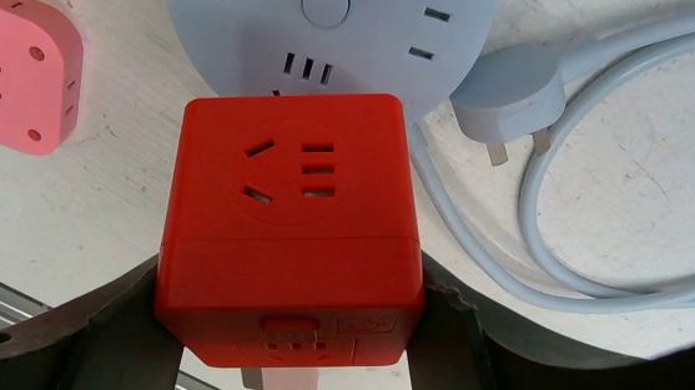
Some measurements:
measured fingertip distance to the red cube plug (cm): 4.1
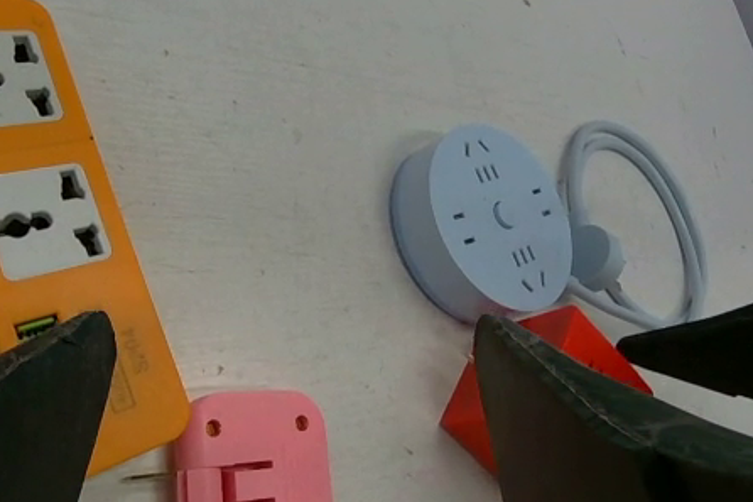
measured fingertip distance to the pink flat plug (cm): 10.3
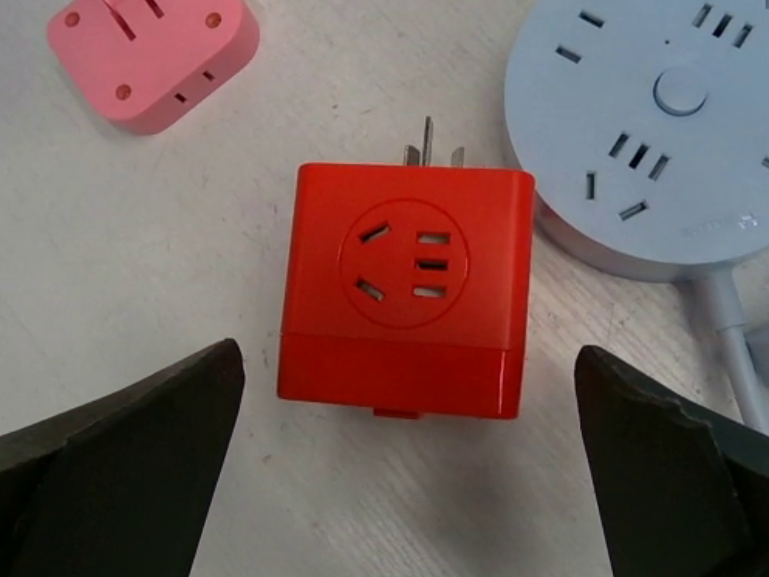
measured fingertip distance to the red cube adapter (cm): 1.9
